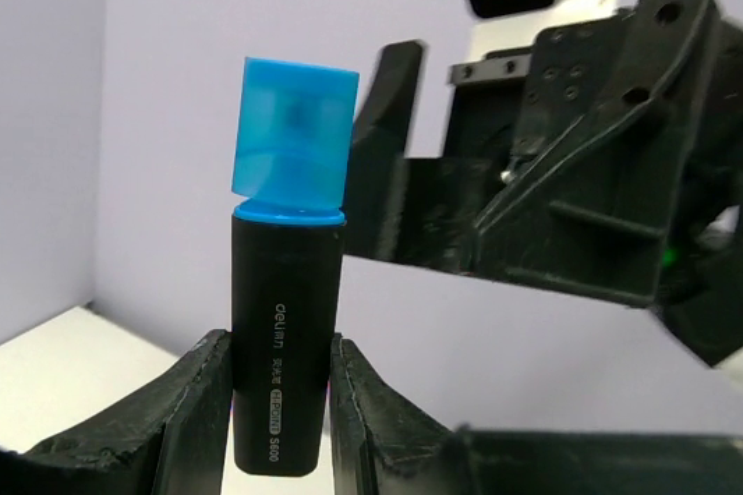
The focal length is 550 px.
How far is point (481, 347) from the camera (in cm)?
70.9
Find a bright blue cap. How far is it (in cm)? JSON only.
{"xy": [297, 108], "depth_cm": 12.3}
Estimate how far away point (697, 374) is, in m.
0.609
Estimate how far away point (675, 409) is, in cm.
63.4
